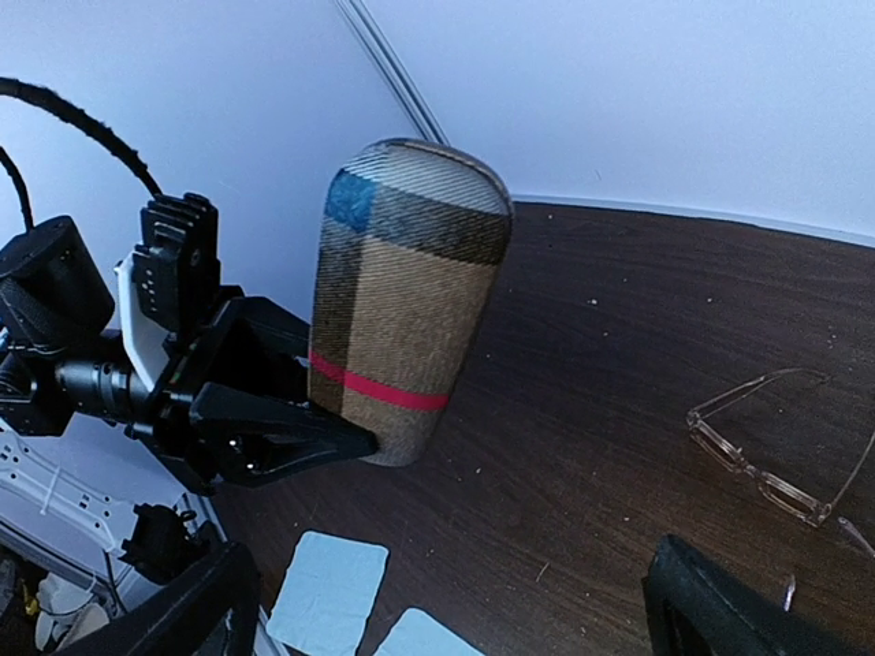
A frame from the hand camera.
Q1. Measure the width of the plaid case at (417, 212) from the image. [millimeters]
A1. About 59 millimeters across.

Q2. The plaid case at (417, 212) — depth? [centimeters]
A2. Looks like 13.4 centimeters.

